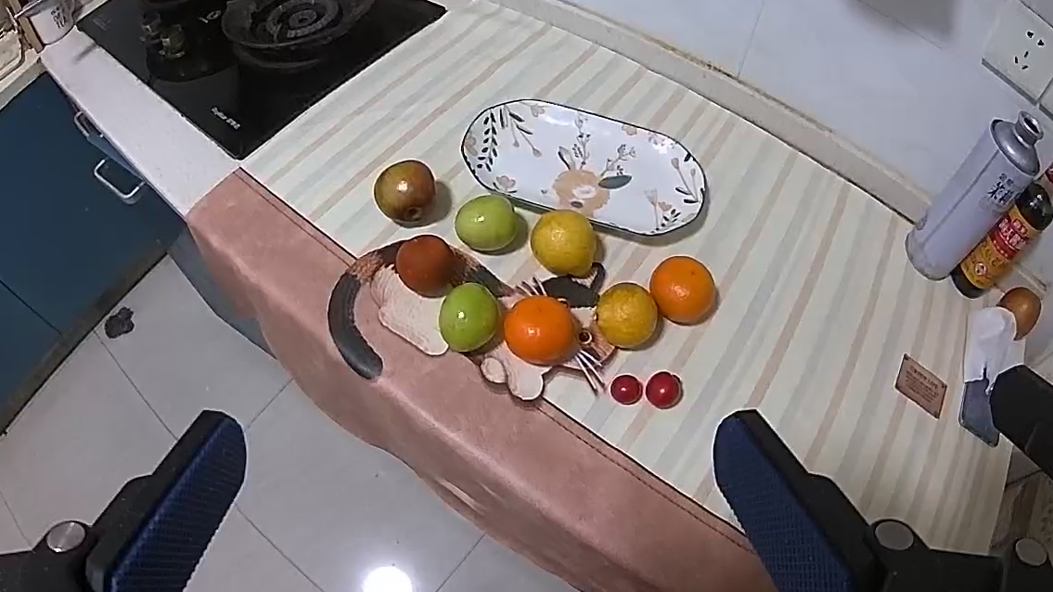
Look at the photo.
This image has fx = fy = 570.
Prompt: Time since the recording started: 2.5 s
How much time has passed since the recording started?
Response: 2.5 s

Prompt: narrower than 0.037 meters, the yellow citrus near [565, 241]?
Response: no

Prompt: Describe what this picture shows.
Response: A gripper's two jaws reach toward a kitchen counter holding assorted fruit, a decorated dish and some bottles, with a black stove at the far left.

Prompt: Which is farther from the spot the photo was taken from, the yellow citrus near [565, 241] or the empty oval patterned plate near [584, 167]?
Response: the empty oval patterned plate

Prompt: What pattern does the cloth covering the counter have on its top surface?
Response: Pale stripes

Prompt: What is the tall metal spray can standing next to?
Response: It is standing next to a dark sauce bottle with a red and yellow label.

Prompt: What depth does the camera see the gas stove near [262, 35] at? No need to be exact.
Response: about 0.79 meters

